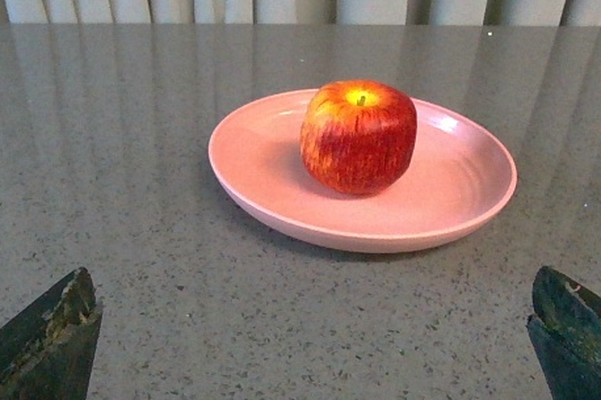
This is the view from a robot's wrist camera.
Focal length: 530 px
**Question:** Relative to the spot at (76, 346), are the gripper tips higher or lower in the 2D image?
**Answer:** Higher.

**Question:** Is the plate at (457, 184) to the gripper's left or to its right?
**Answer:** Right.

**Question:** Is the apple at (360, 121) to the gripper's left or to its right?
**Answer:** Right.

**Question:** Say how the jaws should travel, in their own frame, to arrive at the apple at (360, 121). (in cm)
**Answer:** 4.9 cm right, 5.7 cm down, 19.0 cm forward.

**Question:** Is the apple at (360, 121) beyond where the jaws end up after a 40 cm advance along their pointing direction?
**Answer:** No.

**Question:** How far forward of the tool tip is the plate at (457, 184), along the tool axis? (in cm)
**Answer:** Approx. 21.2 cm.

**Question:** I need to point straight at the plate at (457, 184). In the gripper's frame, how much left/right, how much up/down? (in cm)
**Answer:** 12.3 cm right, 11.3 cm down.

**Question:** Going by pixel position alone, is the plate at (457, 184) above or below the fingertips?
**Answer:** Above.

